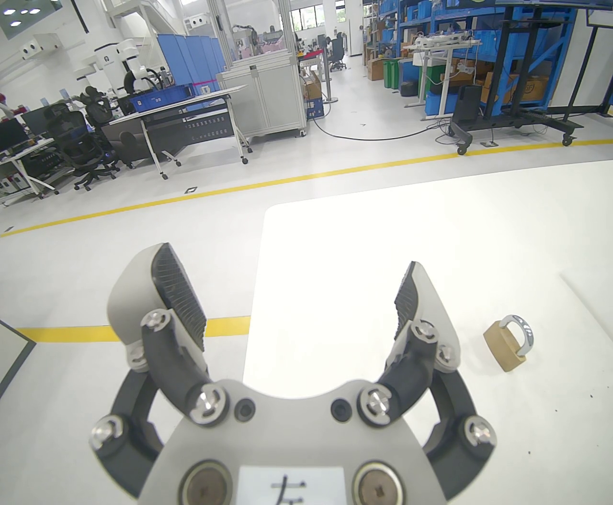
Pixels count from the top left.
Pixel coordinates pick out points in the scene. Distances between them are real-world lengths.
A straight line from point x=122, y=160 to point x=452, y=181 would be 4.24 m long.
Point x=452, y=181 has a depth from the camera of 0.47 m.
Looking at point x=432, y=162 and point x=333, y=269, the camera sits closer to point x=333, y=269.
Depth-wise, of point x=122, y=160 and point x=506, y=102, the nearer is point x=506, y=102.
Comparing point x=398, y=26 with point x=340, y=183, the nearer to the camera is point x=340, y=183.
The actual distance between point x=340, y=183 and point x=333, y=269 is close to 1.83 m.
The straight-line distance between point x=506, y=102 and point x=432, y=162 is 1.29 m.
